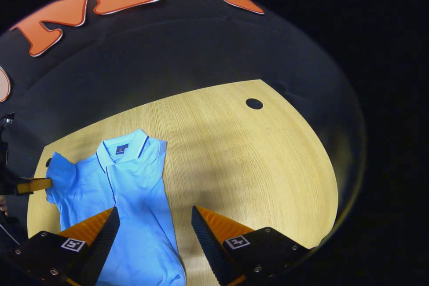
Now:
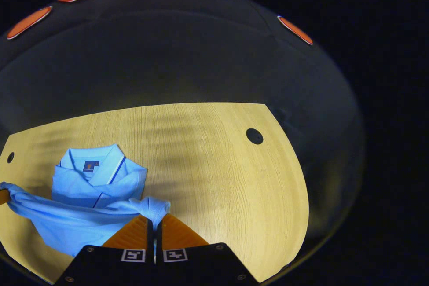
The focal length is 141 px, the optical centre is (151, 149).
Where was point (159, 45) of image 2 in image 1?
[151, 49]
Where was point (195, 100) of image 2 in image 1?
[196, 85]
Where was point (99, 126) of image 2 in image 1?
[124, 120]
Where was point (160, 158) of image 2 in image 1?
[176, 132]
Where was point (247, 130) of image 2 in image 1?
[247, 100]
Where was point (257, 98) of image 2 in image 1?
[251, 75]
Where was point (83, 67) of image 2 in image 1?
[102, 75]
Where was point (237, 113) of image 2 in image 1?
[235, 89]
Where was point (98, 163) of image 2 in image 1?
[127, 145]
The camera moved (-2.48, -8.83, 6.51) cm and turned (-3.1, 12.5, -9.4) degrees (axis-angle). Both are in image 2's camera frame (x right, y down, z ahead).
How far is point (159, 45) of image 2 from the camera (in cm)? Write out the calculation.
Match in image 1: (151, 49)
Lens distortion: too large to triangulate
Depth by eye ≈ 19.3 cm
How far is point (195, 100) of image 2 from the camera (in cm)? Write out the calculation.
Match in image 1: (196, 85)
Lens distortion: too large to triangulate
Depth by eye ≈ 37.5 cm
